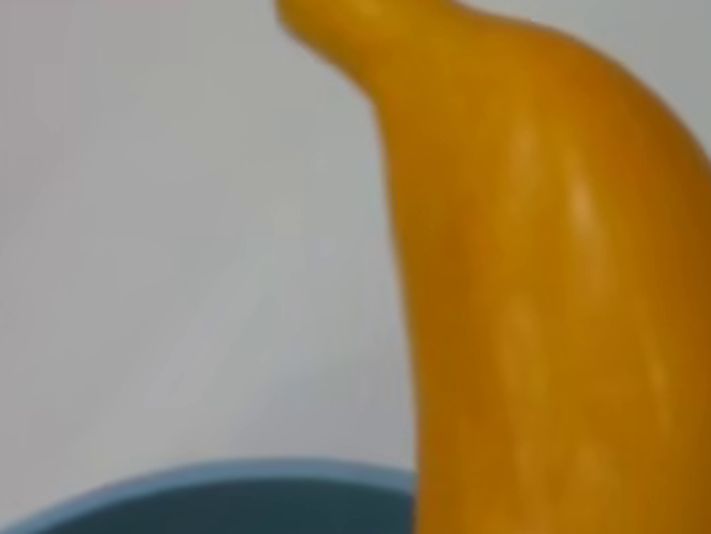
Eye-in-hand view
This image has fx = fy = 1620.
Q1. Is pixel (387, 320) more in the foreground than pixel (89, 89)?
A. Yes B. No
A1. A

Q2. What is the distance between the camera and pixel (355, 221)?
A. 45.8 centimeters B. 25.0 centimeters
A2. A

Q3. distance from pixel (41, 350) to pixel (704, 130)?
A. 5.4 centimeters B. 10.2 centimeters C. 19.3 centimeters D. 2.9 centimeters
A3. C

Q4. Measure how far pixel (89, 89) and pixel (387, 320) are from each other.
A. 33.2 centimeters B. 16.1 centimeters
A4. B

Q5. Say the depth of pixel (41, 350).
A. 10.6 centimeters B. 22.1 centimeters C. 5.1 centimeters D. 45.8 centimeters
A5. D

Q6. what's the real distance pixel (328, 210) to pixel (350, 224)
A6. 0.9 centimeters

